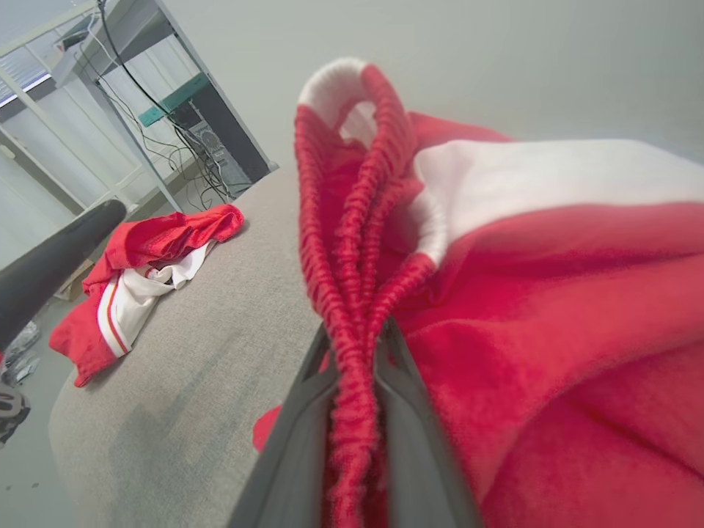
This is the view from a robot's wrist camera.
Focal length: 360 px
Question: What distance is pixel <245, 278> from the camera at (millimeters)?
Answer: 327mm.

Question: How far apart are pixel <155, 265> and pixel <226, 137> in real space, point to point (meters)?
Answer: 1.560m.

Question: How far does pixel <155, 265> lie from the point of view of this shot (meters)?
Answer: 0.395m.

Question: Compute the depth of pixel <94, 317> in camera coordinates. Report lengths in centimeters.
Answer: 35.2cm.

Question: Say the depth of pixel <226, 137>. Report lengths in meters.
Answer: 1.779m.

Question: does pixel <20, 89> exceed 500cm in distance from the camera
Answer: No.

